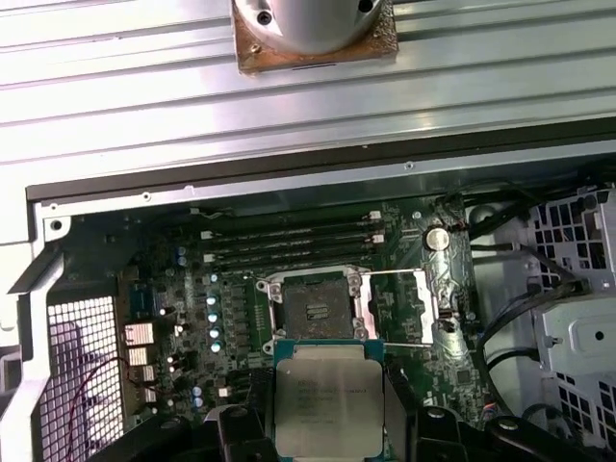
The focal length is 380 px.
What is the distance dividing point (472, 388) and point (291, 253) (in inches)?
7.80

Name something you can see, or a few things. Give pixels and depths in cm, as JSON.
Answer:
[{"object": "cpu cover", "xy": [405, 308], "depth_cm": 33.9}, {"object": "green motherboard", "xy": [172, 290], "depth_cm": 34.4}]

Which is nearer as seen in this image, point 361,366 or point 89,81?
point 361,366

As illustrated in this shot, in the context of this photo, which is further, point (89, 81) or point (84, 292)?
point (89, 81)

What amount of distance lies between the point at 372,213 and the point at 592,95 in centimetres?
25.2

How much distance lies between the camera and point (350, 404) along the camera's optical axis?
0.15 metres

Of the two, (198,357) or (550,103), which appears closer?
(198,357)

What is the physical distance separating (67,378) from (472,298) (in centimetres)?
31.6

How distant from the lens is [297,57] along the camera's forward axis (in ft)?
1.20

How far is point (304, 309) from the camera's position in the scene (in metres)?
0.34

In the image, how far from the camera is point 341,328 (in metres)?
0.34

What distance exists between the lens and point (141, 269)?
0.33 m

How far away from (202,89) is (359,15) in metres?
0.17

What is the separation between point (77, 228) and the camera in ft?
0.72

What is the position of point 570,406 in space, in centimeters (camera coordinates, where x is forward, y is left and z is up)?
(32.3, -22.6, -14.7)

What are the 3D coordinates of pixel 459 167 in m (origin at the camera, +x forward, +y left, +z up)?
(0.195, -0.079, 0.034)

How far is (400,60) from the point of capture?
37.5cm

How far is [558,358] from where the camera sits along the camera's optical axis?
0.25 metres
